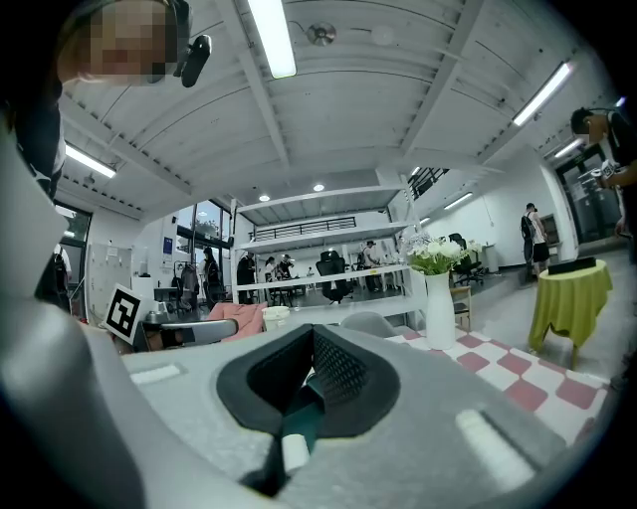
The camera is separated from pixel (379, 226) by 141.0 centimeters.
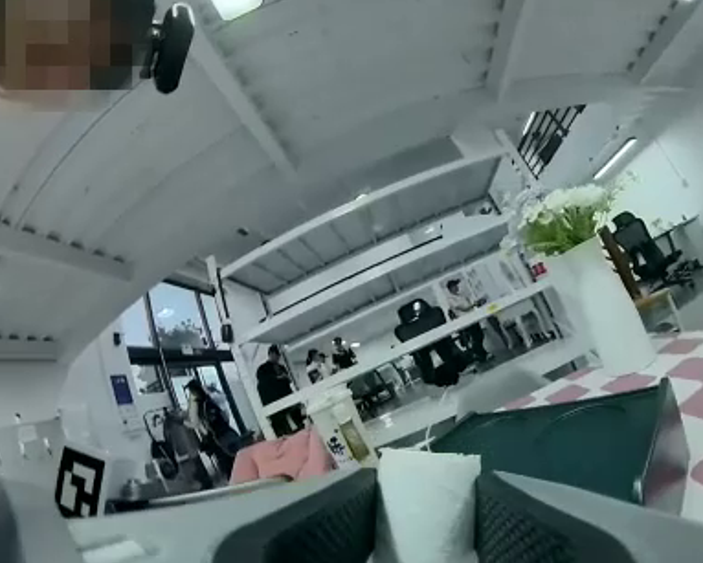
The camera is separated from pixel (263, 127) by 189.3 centimeters.
